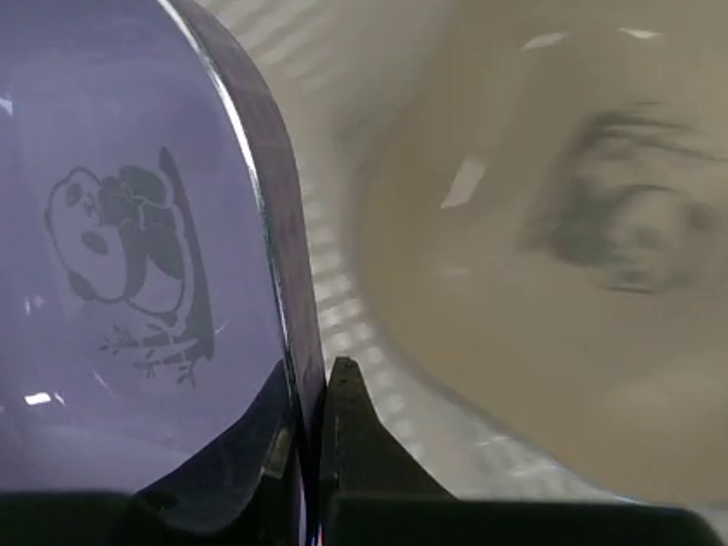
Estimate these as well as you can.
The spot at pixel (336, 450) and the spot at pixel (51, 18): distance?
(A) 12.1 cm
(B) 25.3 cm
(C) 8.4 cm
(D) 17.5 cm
A
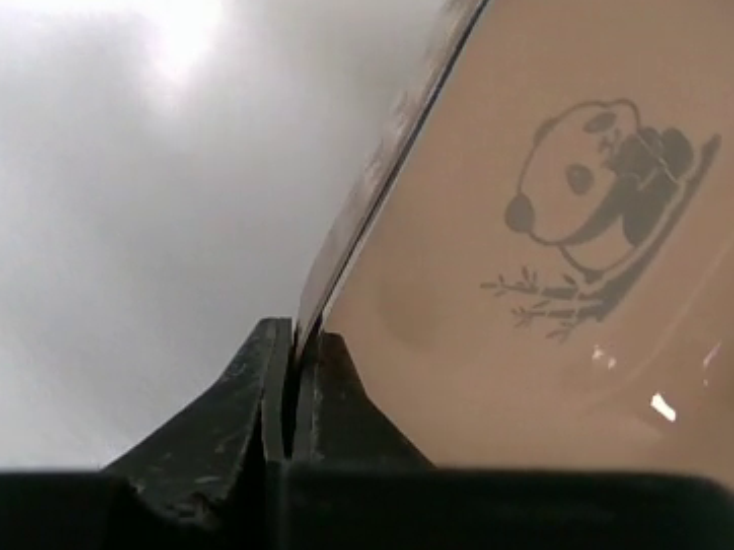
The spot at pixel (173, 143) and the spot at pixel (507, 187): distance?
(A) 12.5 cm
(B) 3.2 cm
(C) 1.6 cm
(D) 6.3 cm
A
